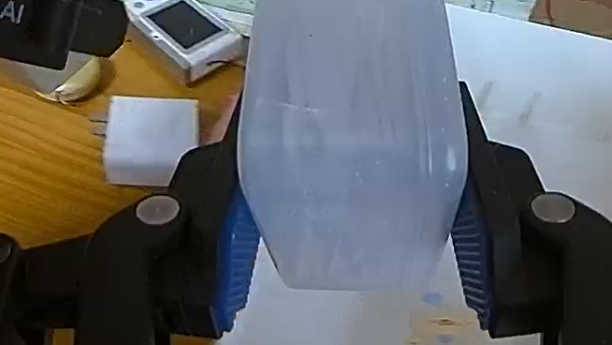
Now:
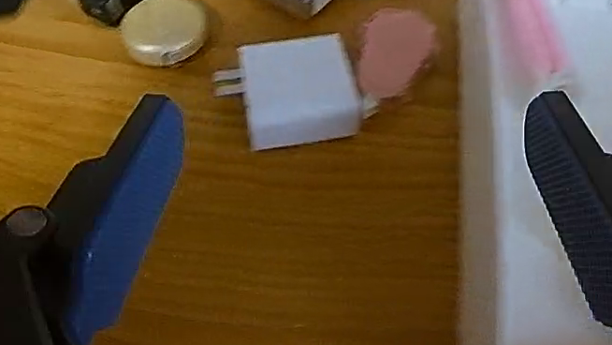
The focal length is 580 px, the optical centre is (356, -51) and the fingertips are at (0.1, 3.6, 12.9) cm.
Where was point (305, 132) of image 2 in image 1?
[151, 176]
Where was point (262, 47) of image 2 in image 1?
[129, 99]
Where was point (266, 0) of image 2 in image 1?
[155, 62]
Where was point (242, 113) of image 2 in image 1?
[101, 151]
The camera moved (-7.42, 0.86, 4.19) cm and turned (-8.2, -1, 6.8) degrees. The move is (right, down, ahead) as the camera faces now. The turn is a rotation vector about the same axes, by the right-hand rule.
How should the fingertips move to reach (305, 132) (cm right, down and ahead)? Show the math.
In image 1: (151, 176)
Lens distortion: too large to triangulate
Estimated depth ≈ 28.3 cm
Right of the camera ≈ -2.6 cm
Down from the camera ≈ 9.3 cm
From the fingertips = (right, down, depth) - fingertips = (-2.6, 9.3, 28.3) - (0.1, 3.6, 12.9) = (-2.7, 5.7, 15.4) cm
Between the fingers? no
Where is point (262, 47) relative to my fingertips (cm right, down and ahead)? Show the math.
In image 1: (129, 99)
Lens distortion: too large to triangulate
Estimated depth ≈ 30.6 cm
Right of the camera ≈ -5.1 cm
Down from the camera ≈ 5.3 cm
From the fingertips = (right, down, depth) - fingertips = (-5.1, 5.3, 30.6) - (0.1, 3.6, 12.9) = (-5.2, 1.7, 17.7) cm
Between the fingers? no
